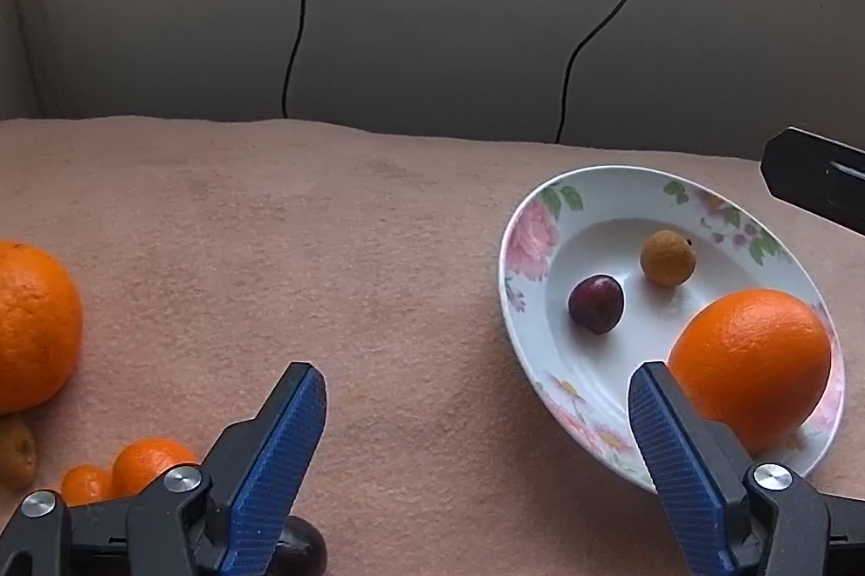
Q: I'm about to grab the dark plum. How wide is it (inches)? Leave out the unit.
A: 1.0
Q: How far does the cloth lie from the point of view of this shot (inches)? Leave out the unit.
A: 9.3
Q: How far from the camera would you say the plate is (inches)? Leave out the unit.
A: 7.4
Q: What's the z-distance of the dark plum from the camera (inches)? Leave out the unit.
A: 8.7
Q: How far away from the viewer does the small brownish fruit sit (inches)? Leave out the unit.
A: 9.7
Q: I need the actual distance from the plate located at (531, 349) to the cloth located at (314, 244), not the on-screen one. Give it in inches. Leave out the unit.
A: 4.4
